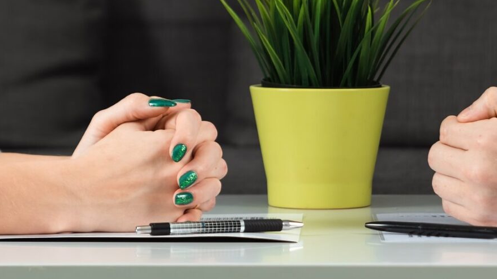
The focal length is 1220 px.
(1) Longest side of the silver and black pen at <218, 226> — how long in cm? Leave out the unit.
Solution: 13
(2) is the yellow-green plant pot thinner than 23 cm across
(Y/N)
Solution: Y
(3) The yellow-green plant pot and the black pen at <459, 230>: which one is nearer to the camera?
Solution: black pen
(4) Please tell me whether the silver and black pen at <218, 226> or the potted plant at <321, 64> is farther from the camera.
Solution: potted plant
